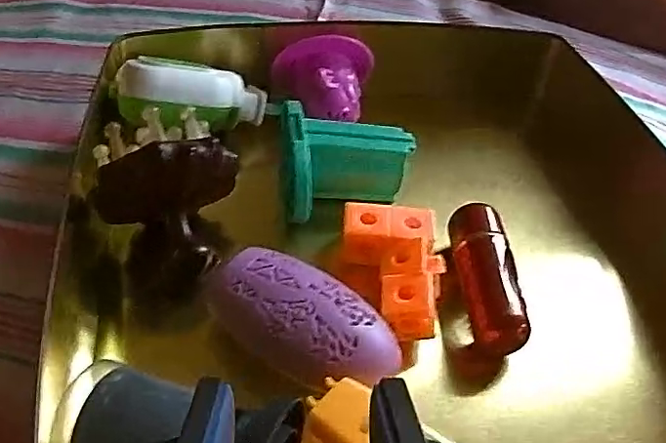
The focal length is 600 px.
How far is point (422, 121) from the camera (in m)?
0.35
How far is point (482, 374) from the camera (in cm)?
23.4
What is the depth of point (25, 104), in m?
0.35
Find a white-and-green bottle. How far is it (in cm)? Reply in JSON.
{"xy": [183, 92], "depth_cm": 28.2}
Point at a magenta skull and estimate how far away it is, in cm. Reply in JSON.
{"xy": [329, 77], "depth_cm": 31.0}
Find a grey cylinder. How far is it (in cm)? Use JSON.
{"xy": [129, 419], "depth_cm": 15.5}
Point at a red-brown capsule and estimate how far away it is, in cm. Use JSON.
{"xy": [490, 292], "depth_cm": 23.7}
